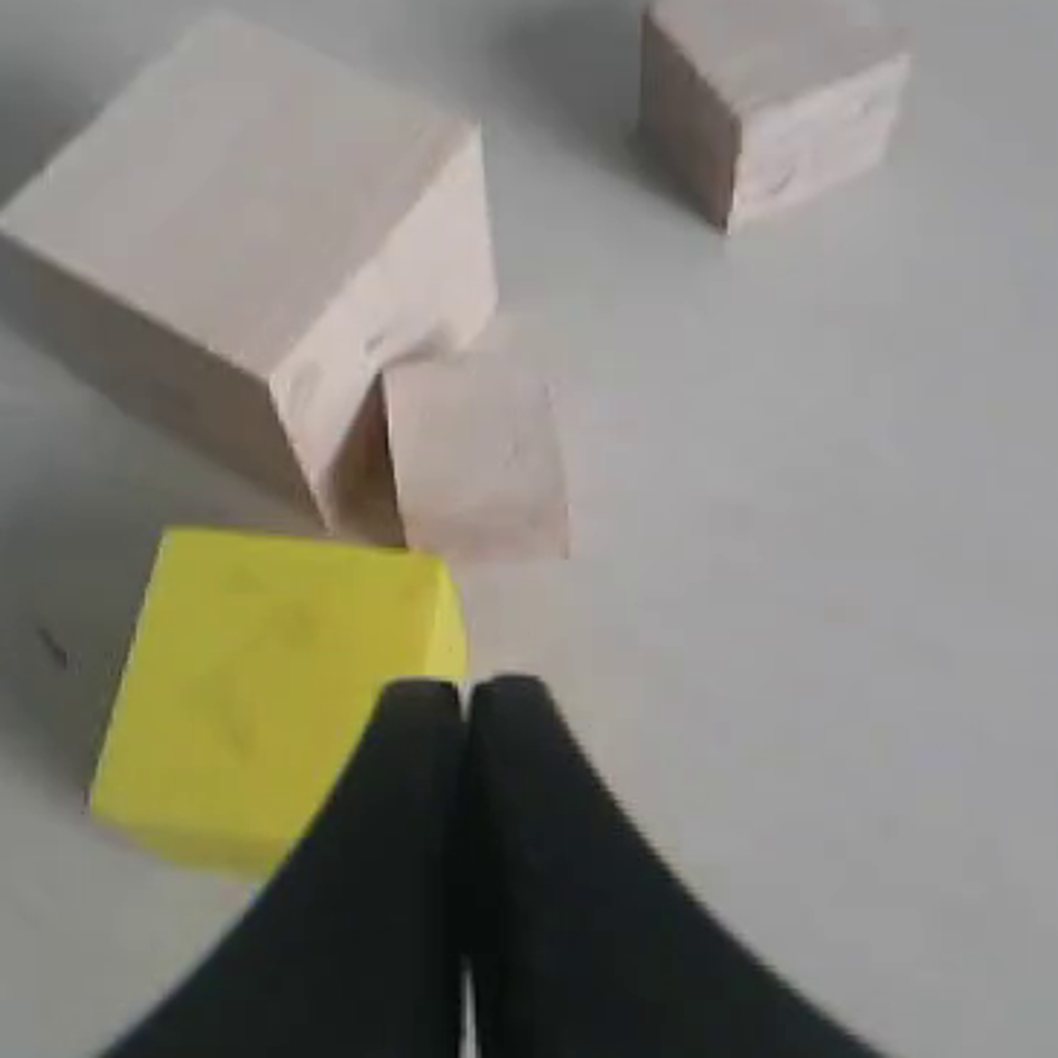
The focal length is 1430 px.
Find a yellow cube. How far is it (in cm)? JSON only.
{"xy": [268, 644], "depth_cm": 28.4}
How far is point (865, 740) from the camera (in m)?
0.323
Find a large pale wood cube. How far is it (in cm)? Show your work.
Pixel: (262, 227)
Edge pixels: (99, 116), (415, 351)
Apparent size = √((415 − 99)² + (351 − 116)²) = 394 px
Real size ≈ 9.2 cm
Depth = focal length × real size / apparent size = 1430 × 9.2 / 394 = 33.4 cm
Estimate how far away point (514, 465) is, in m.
0.322
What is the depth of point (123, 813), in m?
0.271
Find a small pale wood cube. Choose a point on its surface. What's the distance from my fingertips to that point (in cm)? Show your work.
Where the fingertips would meet: at (466, 789), depth ≈ 12.0 cm
Small pale wood cube: at (772, 65), depth ≈ 36.5 cm
Ahead = object depth − fingertip depth = 36.5 − 12.0 = 24.5 cm
Right of the fingertips ≈ 8.1 cm
Down from the fingertips ≈ -11.6 cm
Straight-line distance = √(ahead² + right² + down²) = √(24.5² + 8.1² + (-11.6)²) = 28.3 cm
